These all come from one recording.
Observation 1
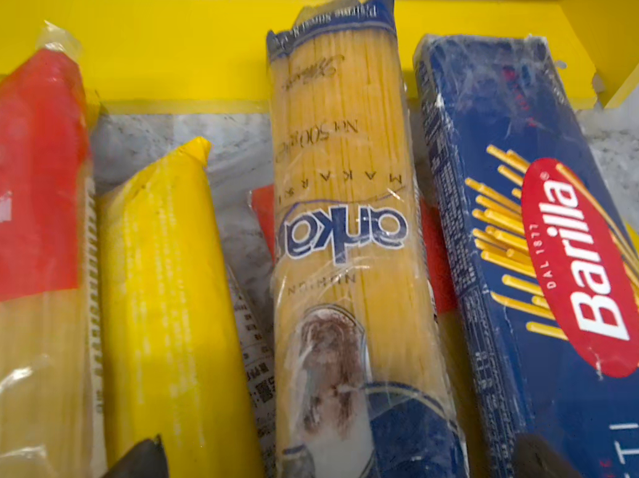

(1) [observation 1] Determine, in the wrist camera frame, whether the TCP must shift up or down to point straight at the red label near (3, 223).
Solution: up
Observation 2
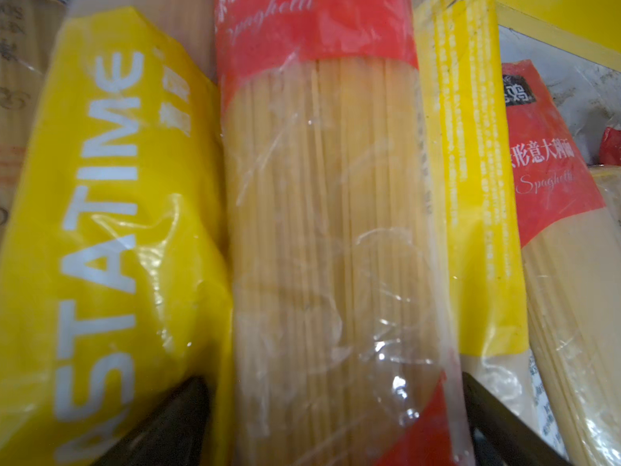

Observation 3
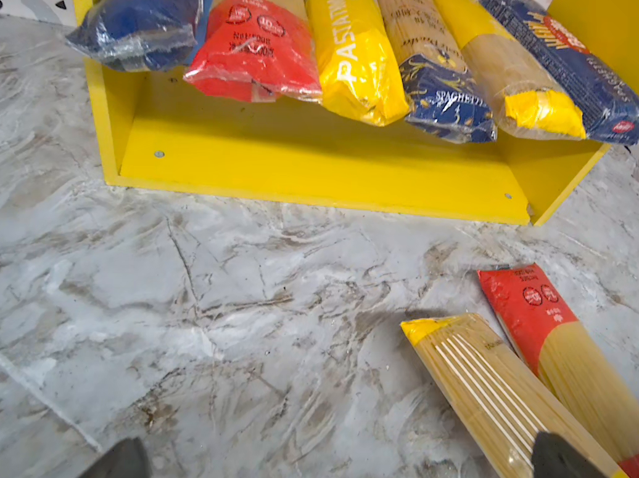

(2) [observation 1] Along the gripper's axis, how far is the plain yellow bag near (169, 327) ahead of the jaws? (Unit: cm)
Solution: 6.4
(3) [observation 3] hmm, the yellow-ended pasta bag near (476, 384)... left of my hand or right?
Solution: right
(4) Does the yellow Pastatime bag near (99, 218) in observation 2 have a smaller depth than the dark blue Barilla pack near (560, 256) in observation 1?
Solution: Yes
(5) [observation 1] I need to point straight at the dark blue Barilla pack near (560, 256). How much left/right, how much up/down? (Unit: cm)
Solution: right: 8.4 and up: 0.8
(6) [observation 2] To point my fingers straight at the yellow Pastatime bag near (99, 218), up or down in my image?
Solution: up
